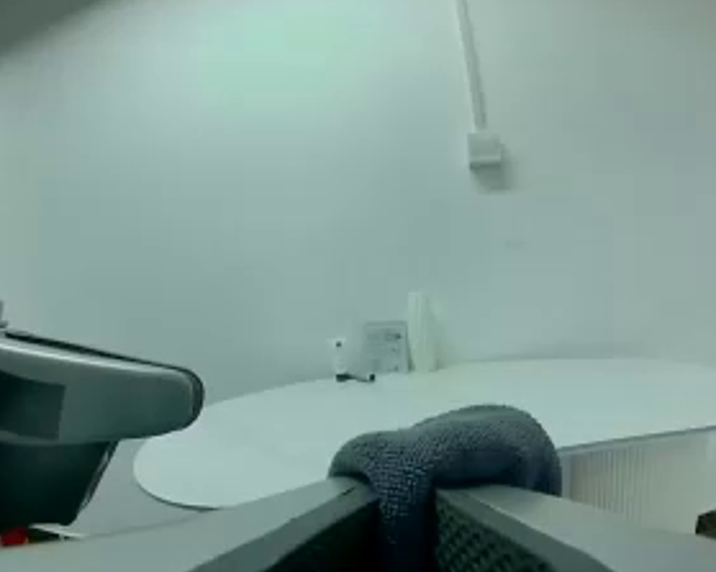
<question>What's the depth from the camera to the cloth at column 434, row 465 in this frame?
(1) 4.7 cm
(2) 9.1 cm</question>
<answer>2</answer>
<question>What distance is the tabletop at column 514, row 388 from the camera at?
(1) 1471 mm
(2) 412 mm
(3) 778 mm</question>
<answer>3</answer>
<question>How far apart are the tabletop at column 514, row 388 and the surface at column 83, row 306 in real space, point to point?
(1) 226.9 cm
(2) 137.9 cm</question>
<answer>2</answer>
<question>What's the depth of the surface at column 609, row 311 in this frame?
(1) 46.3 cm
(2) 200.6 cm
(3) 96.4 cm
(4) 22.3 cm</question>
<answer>3</answer>
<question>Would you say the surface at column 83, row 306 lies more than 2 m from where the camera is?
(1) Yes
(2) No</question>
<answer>2</answer>
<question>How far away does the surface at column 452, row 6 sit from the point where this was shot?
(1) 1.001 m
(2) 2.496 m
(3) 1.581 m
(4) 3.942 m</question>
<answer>1</answer>
